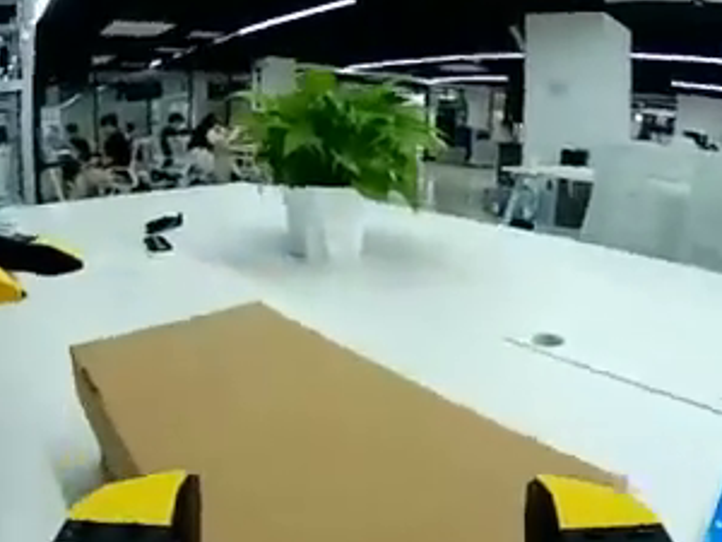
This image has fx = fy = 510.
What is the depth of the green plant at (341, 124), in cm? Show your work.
Actual span ≈ 17.4 cm
Edges: (331, 187), (348, 85)
Span in the image = √((348 − 331)² + (187 − 85)²) = 103 px
Distance = focal length × actual span / span in the image = 510 × 17.4 / 103 = 86.2 cm
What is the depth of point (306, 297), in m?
0.699
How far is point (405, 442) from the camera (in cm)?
21.8
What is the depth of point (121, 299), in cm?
65.7
